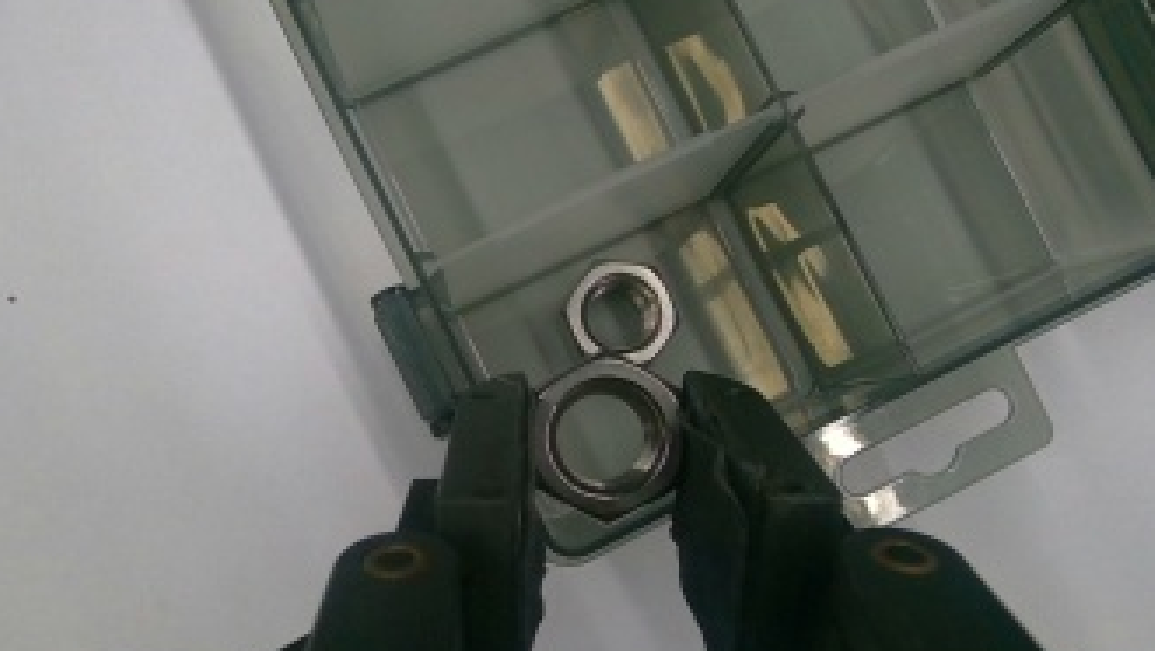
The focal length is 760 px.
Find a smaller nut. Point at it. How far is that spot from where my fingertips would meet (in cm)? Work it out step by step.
Where the fingertips would meet: pixel (601, 432), depth ≈ 11.2 cm
Smaller nut: pixel (607, 379), depth ≈ 9.5 cm
Ahead = object depth - fingertip depth = 9.5 - 11.2 = -1.7 cm
Right of the fingertips ≈ -0.1 cm
Down from the fingertips ≈ -0.8 cm
Total distance = √(ahead² + right² + down²) = √((-1.7)² + (-0.1)² + (-0.8)²) = 1.9 cm
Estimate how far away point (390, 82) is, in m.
0.154
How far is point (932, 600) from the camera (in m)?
0.063
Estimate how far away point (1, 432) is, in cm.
14.8
